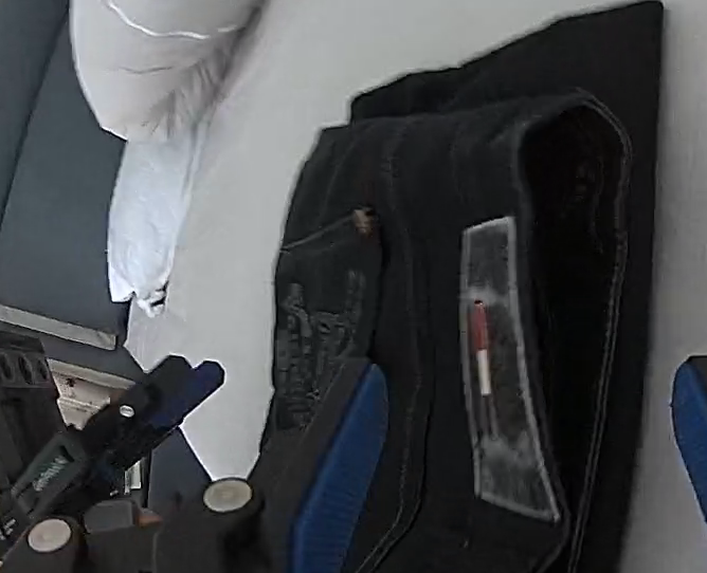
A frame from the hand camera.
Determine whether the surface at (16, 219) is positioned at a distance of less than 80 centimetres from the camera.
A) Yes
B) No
B
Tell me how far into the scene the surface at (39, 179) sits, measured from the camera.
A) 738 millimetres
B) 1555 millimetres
B
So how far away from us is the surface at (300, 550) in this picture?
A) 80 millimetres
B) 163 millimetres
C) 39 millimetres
A
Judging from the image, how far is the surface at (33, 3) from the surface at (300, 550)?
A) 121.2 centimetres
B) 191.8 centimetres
B
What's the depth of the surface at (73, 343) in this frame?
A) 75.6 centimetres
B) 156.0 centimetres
B
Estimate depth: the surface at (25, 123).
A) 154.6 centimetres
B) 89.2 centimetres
A
